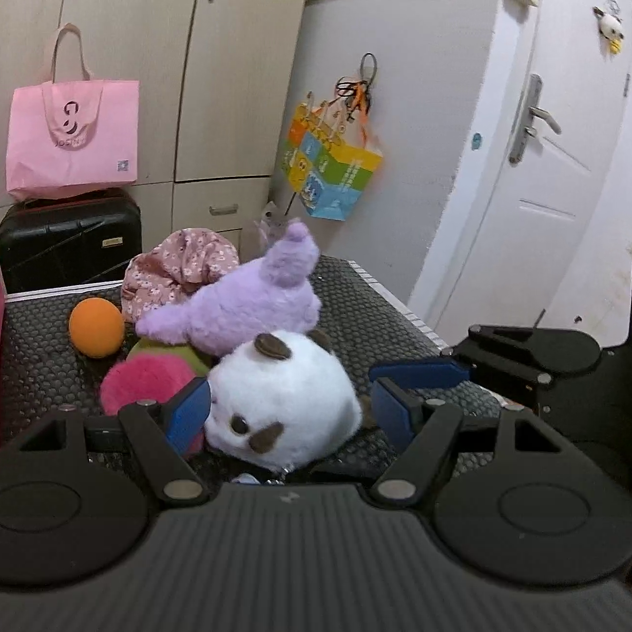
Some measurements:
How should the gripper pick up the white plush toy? Squeeze it gently around its sides.
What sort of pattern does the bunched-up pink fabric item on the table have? It has a small floral-looking print scattered over the pink fabric.
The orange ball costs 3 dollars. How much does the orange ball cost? The orange ball costs 3 dollars.
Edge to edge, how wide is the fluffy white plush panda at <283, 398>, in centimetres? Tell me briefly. Width-wise, the fluffy white plush panda at <283, 398> comes in at 8.0 cm.
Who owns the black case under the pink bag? I can't tell from the photo who owns it.
